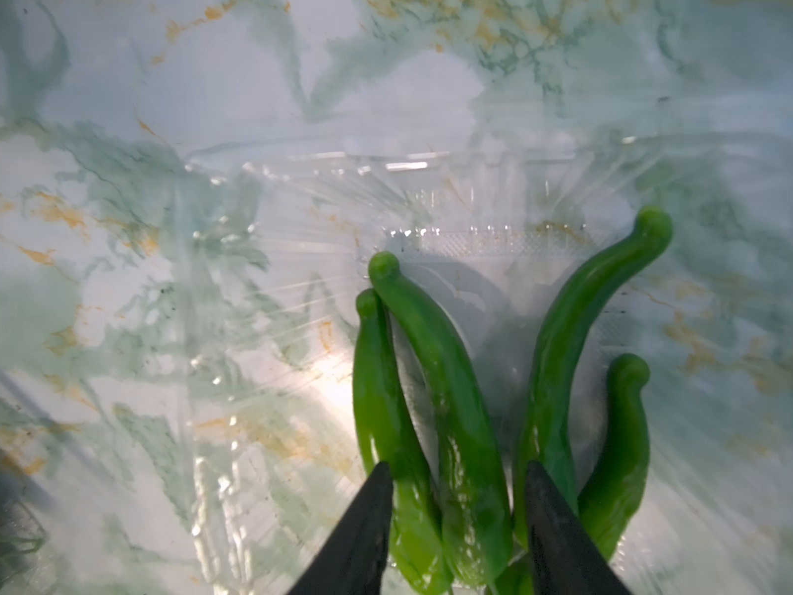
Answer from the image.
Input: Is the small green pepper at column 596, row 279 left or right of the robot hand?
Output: Right.
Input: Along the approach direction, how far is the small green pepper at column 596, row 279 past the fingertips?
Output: 3.6 cm.
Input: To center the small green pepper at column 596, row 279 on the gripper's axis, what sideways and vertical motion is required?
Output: Right 4.8 cm / up 4.3 cm.
